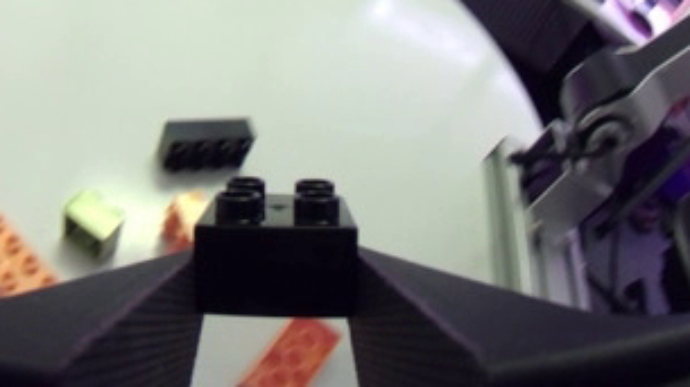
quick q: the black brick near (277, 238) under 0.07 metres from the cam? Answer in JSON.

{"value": false}

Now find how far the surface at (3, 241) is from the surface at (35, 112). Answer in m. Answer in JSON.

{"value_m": 0.120}

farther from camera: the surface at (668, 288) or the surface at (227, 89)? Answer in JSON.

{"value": "surface at (668, 288)"}

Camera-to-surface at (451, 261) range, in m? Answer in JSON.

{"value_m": 0.413}

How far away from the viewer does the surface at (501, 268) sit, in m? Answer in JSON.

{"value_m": 0.416}

